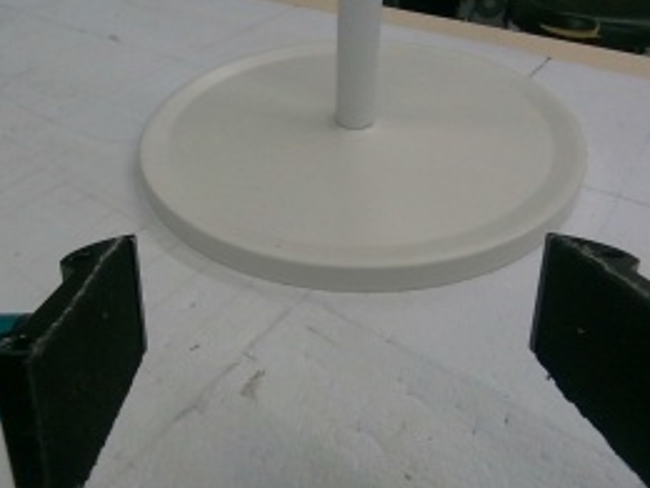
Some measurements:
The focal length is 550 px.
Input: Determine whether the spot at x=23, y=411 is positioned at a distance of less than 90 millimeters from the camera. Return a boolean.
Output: True
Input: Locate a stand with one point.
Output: x=453, y=183
